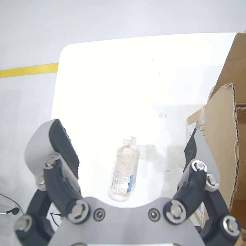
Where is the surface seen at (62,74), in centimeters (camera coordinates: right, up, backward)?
(-23.6, 19.0, -50.2)

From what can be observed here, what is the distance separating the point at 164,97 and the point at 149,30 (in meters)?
1.001

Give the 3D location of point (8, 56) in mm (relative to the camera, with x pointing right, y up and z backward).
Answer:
(-1314, 762, -1433)

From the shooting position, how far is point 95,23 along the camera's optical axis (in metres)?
1.218

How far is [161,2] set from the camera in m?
1.088

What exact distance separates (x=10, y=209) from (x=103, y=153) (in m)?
1.483

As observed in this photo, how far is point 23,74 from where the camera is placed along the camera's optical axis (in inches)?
53.39

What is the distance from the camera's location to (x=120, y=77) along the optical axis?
1.464 ft

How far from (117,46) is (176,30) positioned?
2.930 ft

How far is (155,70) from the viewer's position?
42.0 centimetres

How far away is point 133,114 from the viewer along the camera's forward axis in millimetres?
421

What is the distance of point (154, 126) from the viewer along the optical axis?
401mm

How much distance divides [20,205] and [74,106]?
1347 mm

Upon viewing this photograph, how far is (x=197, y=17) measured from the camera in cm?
100.2

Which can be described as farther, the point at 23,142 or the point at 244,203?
the point at 23,142

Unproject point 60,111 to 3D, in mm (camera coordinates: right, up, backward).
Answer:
(-235, 43, -485)

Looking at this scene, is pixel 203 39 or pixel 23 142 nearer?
pixel 203 39

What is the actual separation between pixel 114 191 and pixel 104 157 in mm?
110

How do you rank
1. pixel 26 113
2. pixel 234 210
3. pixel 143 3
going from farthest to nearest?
pixel 26 113, pixel 143 3, pixel 234 210

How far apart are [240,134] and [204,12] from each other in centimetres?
121.9

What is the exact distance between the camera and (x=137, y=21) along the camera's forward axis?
112.0 cm

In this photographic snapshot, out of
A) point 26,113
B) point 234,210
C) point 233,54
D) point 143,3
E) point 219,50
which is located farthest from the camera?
point 26,113

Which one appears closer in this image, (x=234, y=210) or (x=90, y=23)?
(x=234, y=210)
